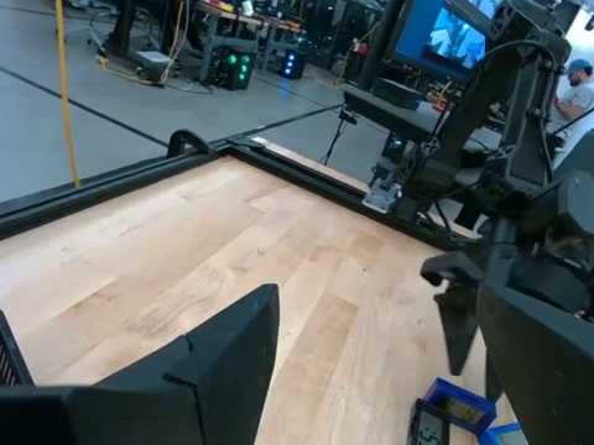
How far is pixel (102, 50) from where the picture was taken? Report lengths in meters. about 4.047 m
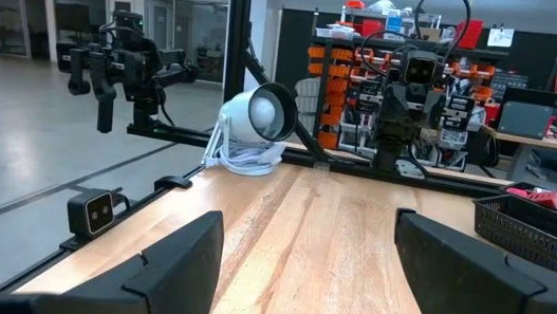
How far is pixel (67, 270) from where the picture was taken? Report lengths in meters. about 0.320 m
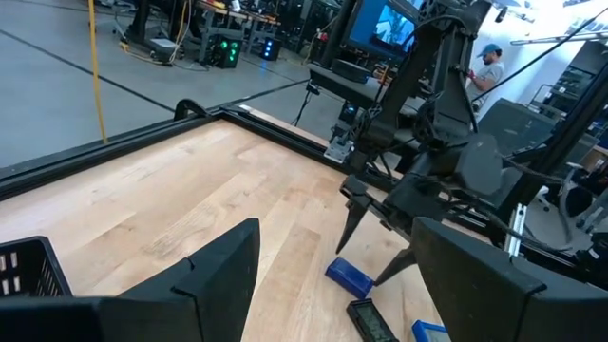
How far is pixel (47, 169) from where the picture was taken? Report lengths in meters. about 0.385 m
